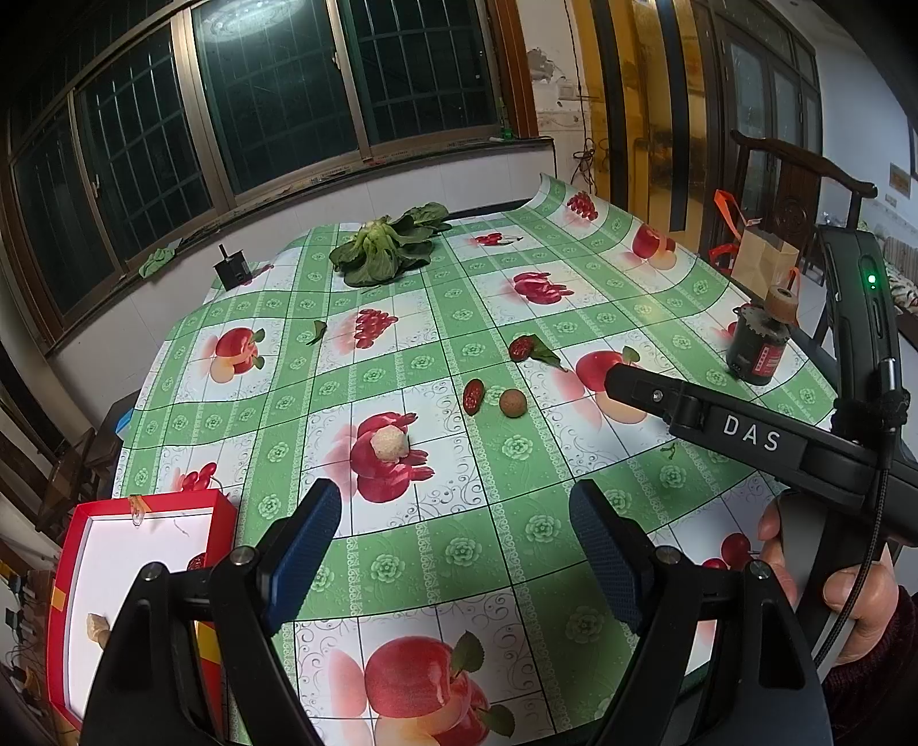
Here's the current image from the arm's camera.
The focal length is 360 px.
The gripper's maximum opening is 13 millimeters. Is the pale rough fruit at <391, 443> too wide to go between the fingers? yes
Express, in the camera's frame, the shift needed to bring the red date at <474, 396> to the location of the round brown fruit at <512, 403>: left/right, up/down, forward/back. right by 28 millimeters, down by 5 millimeters and back by 18 millimeters
